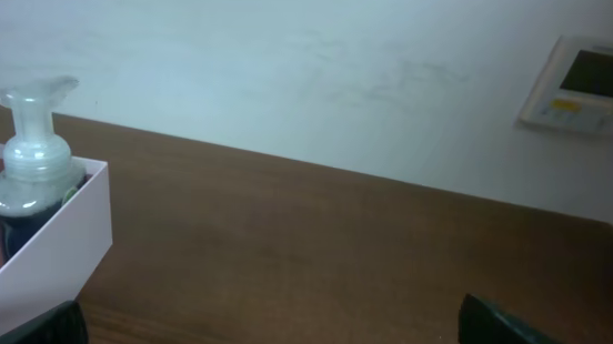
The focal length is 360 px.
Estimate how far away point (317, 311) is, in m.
0.334
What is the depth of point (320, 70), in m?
0.565
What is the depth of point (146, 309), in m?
0.306
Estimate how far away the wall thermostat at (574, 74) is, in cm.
51.3
